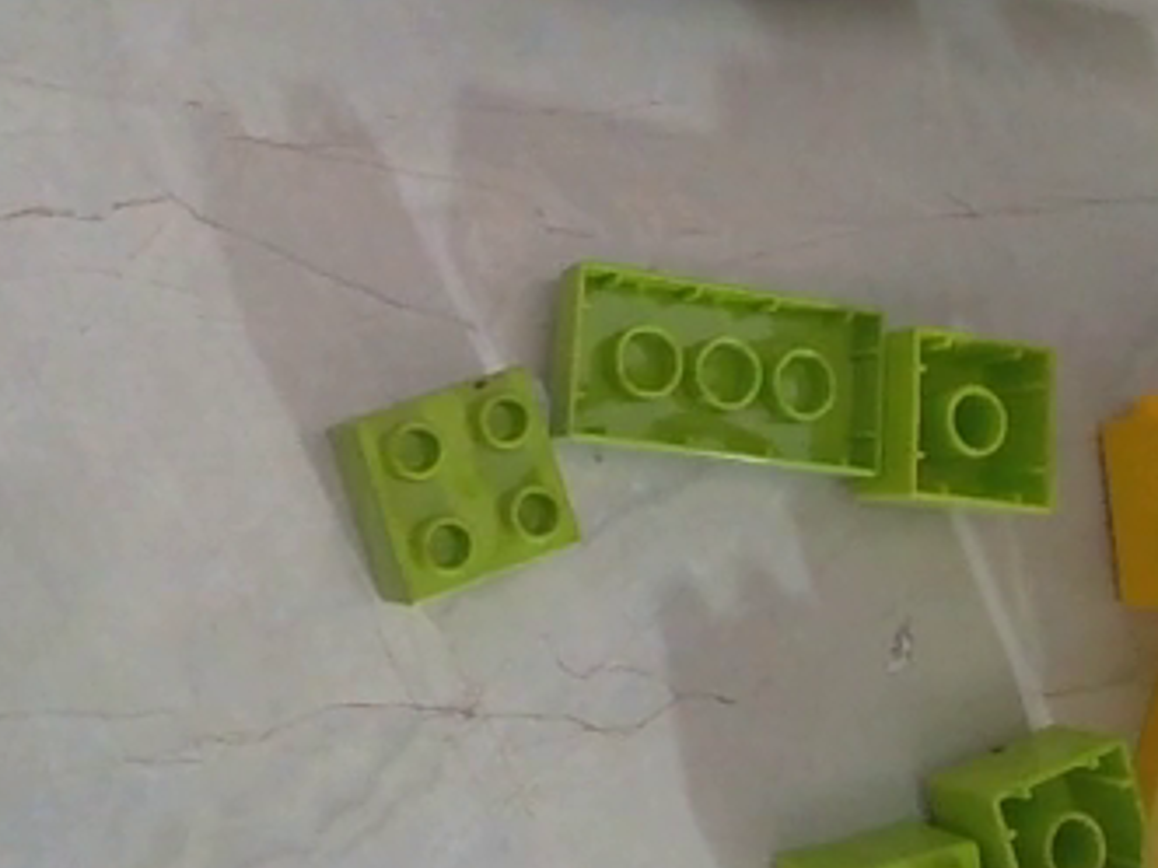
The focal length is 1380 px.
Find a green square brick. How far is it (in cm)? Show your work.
Position in the image: (460, 481)
Opposite edges: (359, 519), (559, 453)
Apparent size = √((559 - 359)² + (519 - 453)²) = 211 px
Real size ≈ 3.5 cm
Depth = focal length · real size / apparent size = 1380 · 3.5 / 211 = 22.9 cm
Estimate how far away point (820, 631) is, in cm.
26.2
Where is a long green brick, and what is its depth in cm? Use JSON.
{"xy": [722, 369], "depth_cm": 25.5}
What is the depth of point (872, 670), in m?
0.264
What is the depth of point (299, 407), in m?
0.239
